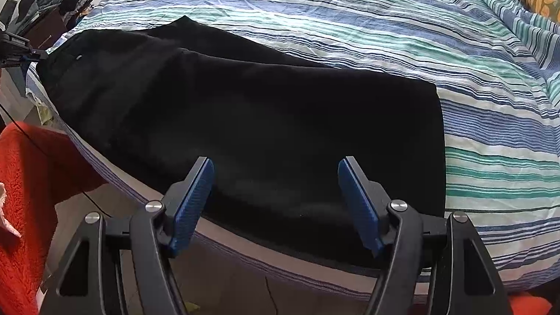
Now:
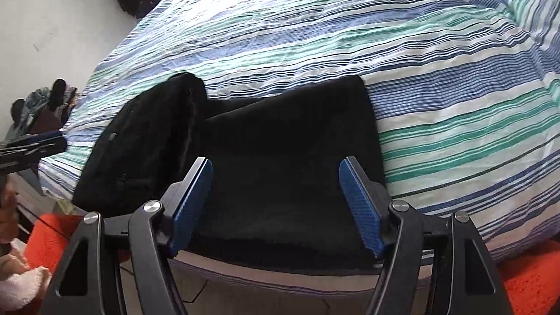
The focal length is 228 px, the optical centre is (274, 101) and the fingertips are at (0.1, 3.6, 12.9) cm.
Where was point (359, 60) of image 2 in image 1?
[426, 71]
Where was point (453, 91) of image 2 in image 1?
[498, 133]
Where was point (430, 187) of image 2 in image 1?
[474, 209]
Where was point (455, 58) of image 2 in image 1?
[503, 106]
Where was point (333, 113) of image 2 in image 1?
[403, 110]
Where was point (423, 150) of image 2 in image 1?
[473, 175]
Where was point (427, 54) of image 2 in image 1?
[483, 92]
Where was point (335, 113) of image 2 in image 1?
[405, 111]
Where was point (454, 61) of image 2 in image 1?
[503, 108]
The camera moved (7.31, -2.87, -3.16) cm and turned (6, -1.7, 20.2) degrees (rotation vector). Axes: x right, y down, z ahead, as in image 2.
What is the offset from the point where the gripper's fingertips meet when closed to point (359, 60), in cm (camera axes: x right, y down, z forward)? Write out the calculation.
In image 1: (426, 71)
Lens distortion: too large to triangulate
Depth by eye ≈ 27.9 cm
Right of the camera ≈ 11.1 cm
Down from the camera ≈ -5.3 cm
Offset = (right, down, depth) - fingertips = (11.1, -5.3, 27.9) - (0.1, 3.6, 12.9) = (11.0, -8.9, 15.0) cm
If I closed now, would that point be between the fingertips? no
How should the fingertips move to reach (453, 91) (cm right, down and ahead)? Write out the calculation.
In image 1: (498, 133)
Lens distortion: too large to triangulate
Depth by eye ≈ 18.4 cm
Right of the camera ≈ 18.8 cm
Down from the camera ≈ -1.1 cm
Offset = (right, down, depth) - fingertips = (18.8, -1.1, 18.4) - (0.1, 3.6, 12.9) = (18.7, -4.7, 5.5) cm
If I closed now, would that point be between the fingertips? no
